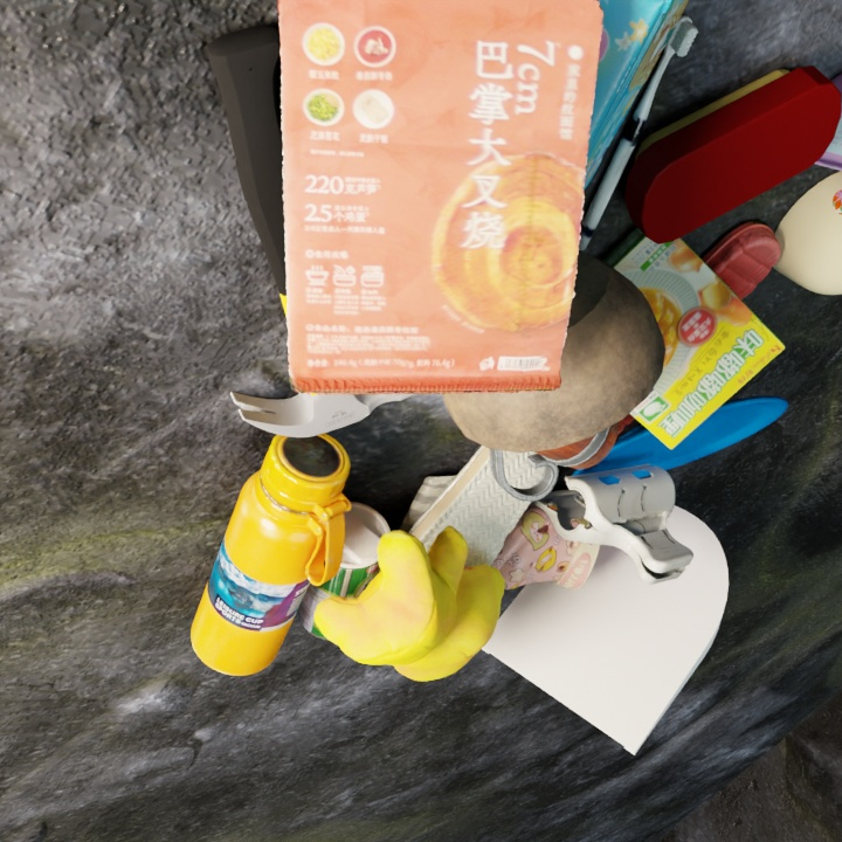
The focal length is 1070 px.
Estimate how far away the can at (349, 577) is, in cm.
92.7
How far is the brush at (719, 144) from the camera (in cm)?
78.4
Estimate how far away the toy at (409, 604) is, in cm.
91.0
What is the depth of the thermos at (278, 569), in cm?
84.2
